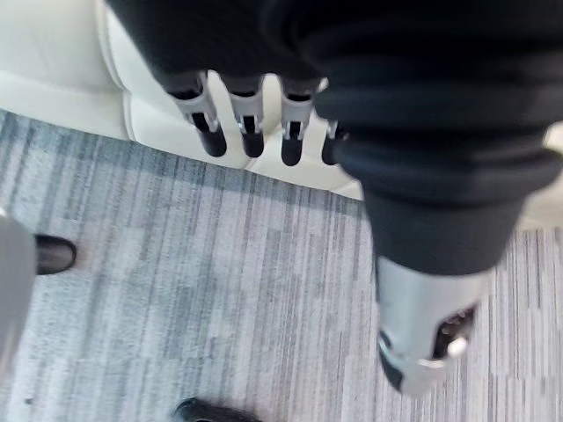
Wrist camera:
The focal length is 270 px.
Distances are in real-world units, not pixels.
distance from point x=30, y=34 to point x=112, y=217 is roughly 33 centimeters
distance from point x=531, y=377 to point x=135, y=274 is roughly 136 centimeters
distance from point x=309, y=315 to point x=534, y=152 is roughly 67 centimeters
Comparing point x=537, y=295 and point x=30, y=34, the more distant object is point x=537, y=295.
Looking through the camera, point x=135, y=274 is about 55 centimeters away.
